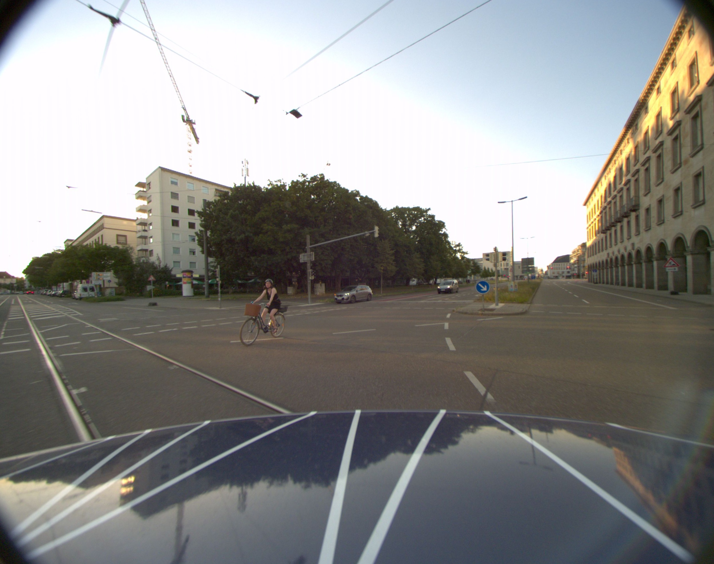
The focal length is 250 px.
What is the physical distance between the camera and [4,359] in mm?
6225

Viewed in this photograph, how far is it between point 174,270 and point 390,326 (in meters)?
54.9

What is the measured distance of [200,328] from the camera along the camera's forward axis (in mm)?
10326

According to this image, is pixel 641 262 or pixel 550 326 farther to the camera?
pixel 641 262

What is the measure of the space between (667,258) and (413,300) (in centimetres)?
2004

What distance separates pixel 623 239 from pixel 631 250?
475 cm

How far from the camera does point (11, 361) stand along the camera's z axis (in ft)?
19.8

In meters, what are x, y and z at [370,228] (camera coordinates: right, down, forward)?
(1.69, -7.49, 33.72)

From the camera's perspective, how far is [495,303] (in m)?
16.5

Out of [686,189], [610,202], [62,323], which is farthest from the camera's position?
[610,202]

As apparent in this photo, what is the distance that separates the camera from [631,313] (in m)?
12.1

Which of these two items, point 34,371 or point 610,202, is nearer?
point 34,371

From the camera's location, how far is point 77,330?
10.4 meters

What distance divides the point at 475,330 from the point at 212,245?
108ft

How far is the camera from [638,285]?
30776 mm

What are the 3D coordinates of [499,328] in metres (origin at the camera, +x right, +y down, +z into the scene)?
(4.91, 1.52, 8.76)

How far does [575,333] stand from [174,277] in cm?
5791

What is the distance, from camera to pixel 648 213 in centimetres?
2718

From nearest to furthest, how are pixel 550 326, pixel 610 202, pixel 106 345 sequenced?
pixel 106 345
pixel 550 326
pixel 610 202

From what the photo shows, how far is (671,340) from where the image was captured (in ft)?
22.1

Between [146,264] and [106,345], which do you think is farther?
[146,264]

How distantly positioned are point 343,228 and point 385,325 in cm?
2166

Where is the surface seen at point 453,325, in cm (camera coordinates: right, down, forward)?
(358, 153, 946)
